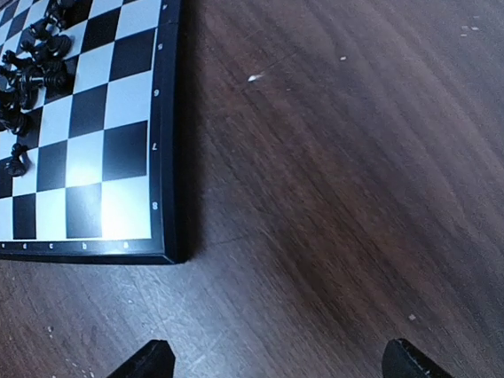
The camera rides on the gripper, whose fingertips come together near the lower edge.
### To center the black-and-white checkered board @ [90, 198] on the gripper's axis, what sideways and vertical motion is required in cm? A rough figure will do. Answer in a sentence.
It needs 11 centimetres left and 3 centimetres up.

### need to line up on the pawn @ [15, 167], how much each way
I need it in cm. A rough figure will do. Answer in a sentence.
Go 19 centimetres left and 4 centimetres up.

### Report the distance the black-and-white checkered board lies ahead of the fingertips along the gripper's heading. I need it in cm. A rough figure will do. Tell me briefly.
8 centimetres along the approach axis.

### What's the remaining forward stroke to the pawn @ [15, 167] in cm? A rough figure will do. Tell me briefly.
Still 9 centimetres.

